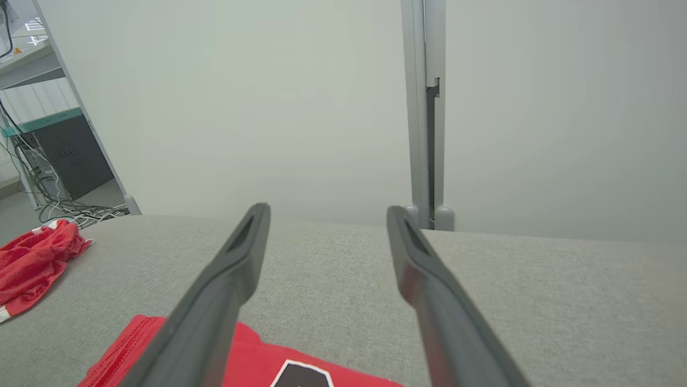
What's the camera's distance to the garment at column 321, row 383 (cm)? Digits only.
17.6

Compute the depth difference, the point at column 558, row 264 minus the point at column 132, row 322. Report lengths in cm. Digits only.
5.8

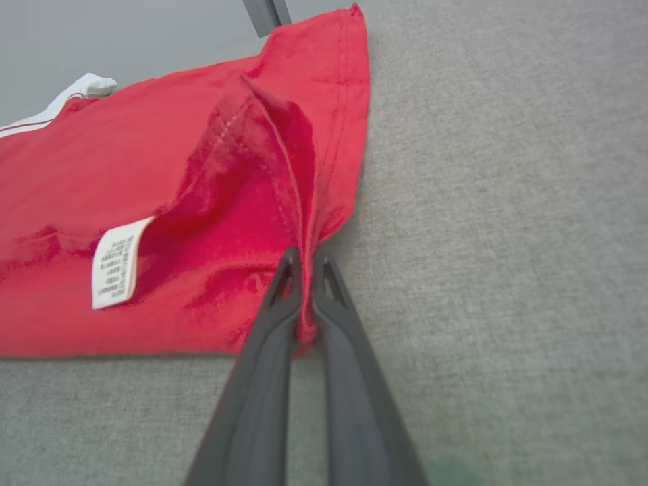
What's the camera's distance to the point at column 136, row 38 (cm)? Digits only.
54.9

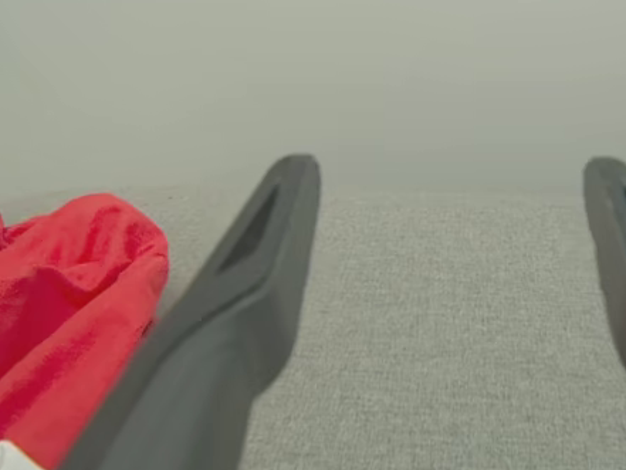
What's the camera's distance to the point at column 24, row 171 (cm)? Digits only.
88.5

